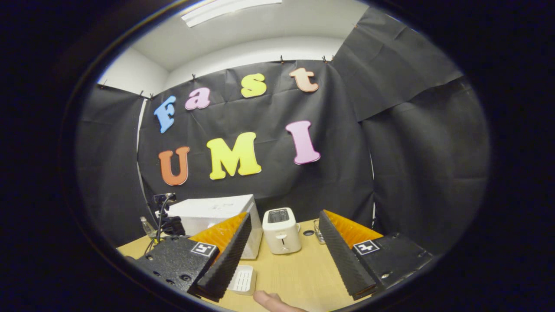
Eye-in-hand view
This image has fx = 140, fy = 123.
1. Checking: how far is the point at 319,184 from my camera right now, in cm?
89.9 cm or so.
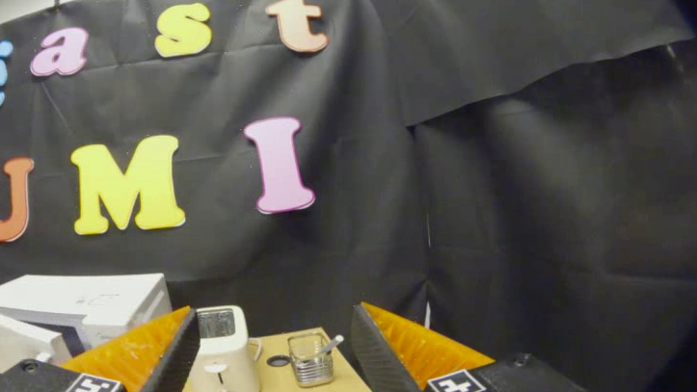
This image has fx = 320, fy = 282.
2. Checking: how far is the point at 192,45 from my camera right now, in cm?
82.5 cm or so.
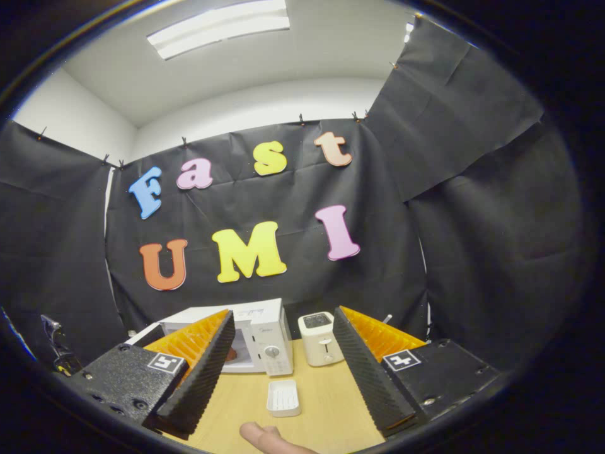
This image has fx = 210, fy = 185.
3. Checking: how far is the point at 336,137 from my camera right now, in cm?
124.9 cm or so.
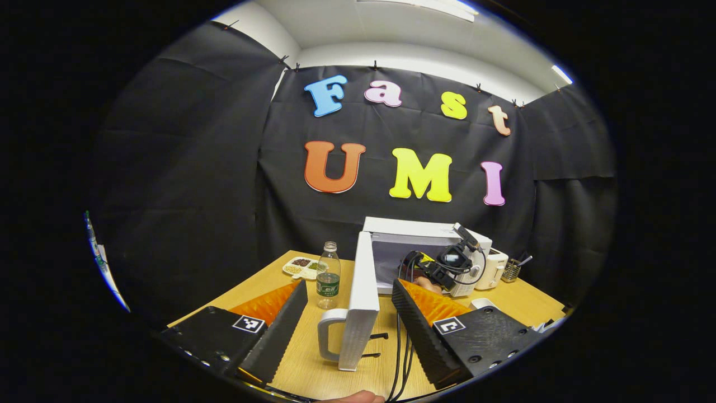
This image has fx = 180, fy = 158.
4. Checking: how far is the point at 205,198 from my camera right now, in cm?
57.0 cm or so.
